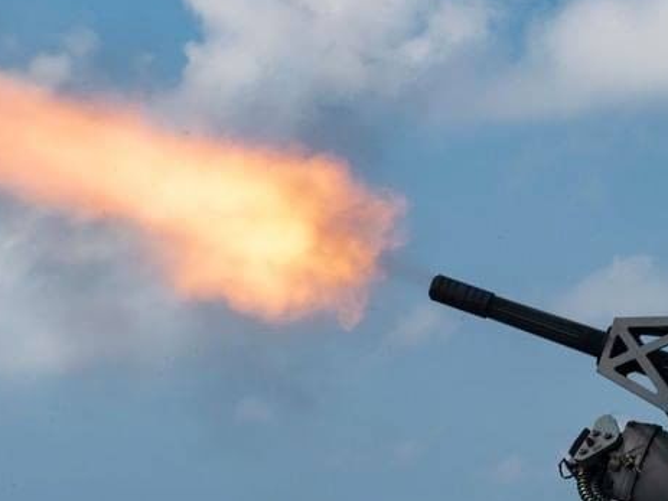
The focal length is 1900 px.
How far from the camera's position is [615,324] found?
46.0 ft

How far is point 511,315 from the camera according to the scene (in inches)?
588

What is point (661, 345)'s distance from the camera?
1367 cm

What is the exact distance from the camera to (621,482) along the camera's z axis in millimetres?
13305

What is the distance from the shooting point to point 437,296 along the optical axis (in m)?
15.2

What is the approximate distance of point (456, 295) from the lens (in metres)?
15.1
